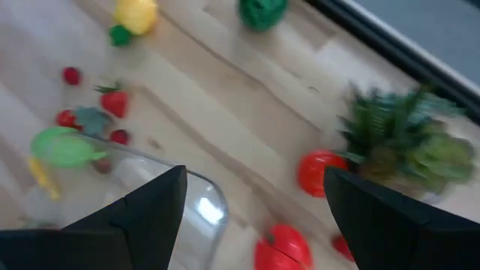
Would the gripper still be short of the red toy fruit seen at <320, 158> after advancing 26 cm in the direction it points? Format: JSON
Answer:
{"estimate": false}
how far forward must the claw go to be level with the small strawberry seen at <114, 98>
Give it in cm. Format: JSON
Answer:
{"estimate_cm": 19.8}
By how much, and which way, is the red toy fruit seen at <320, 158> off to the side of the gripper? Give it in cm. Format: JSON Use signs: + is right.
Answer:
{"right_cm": 7.7}
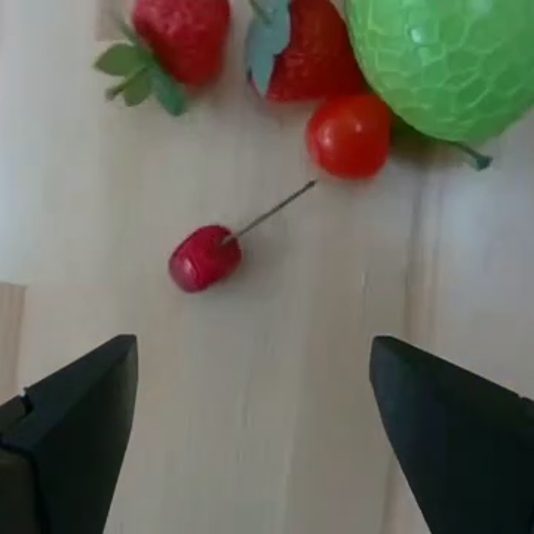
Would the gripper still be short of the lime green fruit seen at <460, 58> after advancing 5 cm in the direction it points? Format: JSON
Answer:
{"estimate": false}
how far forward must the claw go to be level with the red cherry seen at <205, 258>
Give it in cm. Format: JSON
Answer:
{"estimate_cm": 5.1}
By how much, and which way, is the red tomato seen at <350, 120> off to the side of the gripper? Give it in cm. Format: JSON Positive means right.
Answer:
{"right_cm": 3.0}
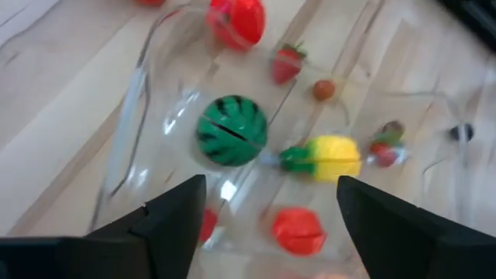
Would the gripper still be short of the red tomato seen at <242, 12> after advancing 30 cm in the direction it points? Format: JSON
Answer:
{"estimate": false}
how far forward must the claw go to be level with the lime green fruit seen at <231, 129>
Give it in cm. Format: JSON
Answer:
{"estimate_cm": 9.9}
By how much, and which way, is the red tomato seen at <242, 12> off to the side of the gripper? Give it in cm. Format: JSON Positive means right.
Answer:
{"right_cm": -1.8}
